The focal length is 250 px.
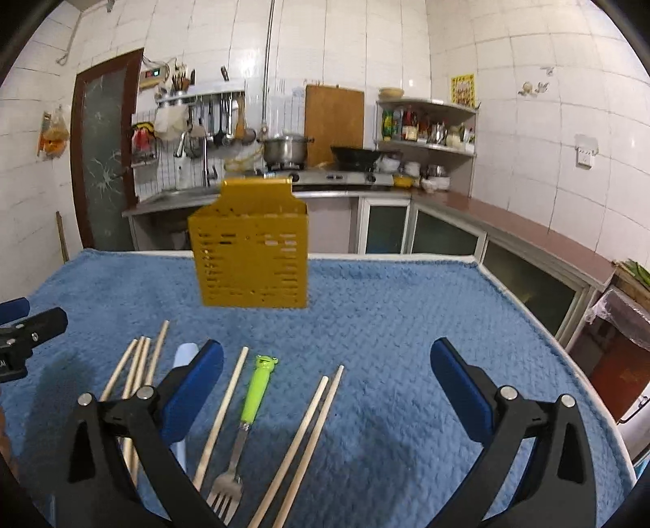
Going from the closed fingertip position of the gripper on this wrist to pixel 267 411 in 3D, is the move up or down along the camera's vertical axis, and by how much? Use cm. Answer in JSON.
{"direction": "down", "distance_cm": 9.3}

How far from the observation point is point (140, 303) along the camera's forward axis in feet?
1.03

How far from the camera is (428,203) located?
119.4 cm

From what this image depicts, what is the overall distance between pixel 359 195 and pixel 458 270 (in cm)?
85.8

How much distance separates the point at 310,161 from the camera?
1.60 m

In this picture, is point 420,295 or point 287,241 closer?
point 287,241

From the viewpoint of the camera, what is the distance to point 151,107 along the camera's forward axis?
3.627 feet

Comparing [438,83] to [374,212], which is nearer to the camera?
[374,212]

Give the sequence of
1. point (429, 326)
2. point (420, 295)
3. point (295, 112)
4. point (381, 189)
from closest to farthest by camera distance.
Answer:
point (429, 326)
point (420, 295)
point (381, 189)
point (295, 112)

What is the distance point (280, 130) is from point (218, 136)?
42.2 centimetres

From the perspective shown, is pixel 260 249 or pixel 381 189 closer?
pixel 260 249

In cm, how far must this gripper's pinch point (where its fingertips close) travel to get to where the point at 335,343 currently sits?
16.2

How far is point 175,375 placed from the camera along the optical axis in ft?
0.24

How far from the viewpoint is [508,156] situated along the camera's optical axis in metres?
1.13

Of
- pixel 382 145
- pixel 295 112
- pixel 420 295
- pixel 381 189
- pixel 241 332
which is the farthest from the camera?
pixel 382 145

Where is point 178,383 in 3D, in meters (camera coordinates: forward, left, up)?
(0.069, 0.050, -0.040)

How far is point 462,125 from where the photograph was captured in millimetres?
1377

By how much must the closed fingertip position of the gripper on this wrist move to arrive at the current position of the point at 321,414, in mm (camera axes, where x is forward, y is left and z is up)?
(65, 5, -93)

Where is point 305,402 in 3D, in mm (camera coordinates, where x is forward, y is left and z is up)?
(208, 19, -125)

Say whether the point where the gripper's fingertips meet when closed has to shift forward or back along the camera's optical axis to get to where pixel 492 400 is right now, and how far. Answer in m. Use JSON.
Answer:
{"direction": "back", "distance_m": 0.071}

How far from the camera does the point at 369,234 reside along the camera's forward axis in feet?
4.48

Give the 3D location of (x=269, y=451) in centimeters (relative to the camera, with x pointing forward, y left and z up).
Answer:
(15.8, 4.5, -14.9)

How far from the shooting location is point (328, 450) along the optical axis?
0.536 feet

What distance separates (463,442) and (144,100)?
2063 millimetres

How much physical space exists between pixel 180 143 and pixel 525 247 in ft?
5.45

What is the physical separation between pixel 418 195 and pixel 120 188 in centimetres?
199.4

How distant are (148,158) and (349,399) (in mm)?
1693
